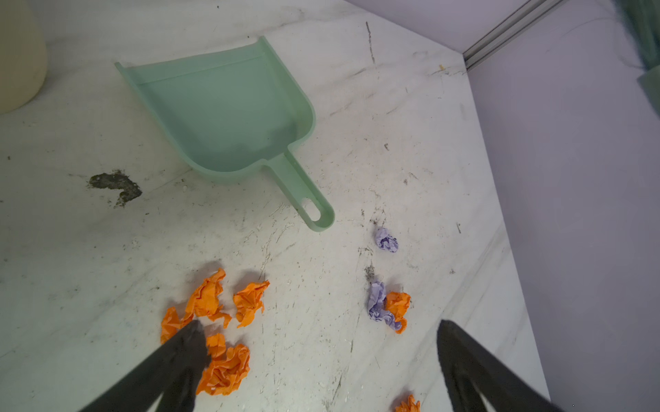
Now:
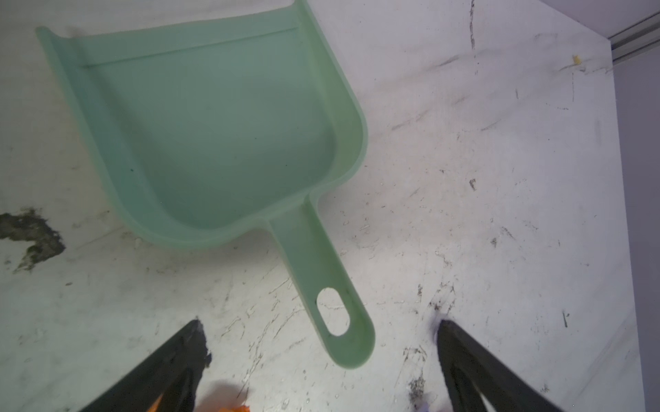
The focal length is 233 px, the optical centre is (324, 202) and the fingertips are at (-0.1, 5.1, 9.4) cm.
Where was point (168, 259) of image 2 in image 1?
[205, 197]
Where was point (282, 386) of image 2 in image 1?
[285, 272]
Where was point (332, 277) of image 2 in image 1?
[308, 192]
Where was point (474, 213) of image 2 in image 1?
[390, 164]
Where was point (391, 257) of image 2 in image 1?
[341, 192]
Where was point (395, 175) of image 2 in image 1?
[336, 143]
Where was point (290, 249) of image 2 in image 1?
[283, 178]
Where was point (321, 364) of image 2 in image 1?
[307, 258]
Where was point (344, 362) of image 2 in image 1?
[321, 229]
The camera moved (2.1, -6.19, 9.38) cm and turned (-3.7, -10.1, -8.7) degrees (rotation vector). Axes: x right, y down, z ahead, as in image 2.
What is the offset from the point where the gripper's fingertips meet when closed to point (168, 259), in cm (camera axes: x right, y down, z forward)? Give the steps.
In image 1: (205, 197)
Lens distortion: small
With the camera's turn undone = (205, 197) rotated by (3.7, 10.1, 8.7) degrees = (255, 169)
Disparity in y = 169 - 259 = -90 px
Pixels from centre = 169 - 202 = -33 px
Depth = (focal length * move down - pixels from centre * move ahead) / disparity = (233 * (-6.19) - (-33) * 9.38) / (-90) = (-1442.27 - (-309.54)) / (-90) = -1132.73 / (-90) = 12.6 cm
Right of the camera: about -8.4 cm
Down from the camera: about 2.9 cm
From the fingertips = (right, down, depth) - fingertips = (-8.4, 2.9, 12.6) - (-0.1, 5.1, 9.4) = (-8.3, -2.2, 3.2) cm
Between the fingers? no
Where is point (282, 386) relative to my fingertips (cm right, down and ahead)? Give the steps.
In image 1: (285, 272)
Lens distortion: small
With the camera's turn undone = (285, 272) rotated by (3.7, 10.1, 8.7) degrees = (318, 251)
Disparity in y = 251 - 386 = -135 px
Pixels from centre = 251 - 202 = 49 px
Depth = (focal length * move down - pixels from centre * move ahead) / disparity = (233 * (-6.19) - 49 * 9.38) / (-135) = (-1442.27 - 459.62) / (-135) = -1901.89 / (-135) = 14.1 cm
Right of the camera: about -2.5 cm
Down from the camera: about 10.4 cm
From the fingertips = (right, down, depth) - fingertips = (-2.5, 10.4, 14.1) - (-0.1, 5.1, 9.4) = (-2.4, 5.3, 4.7) cm
Between the fingers? no
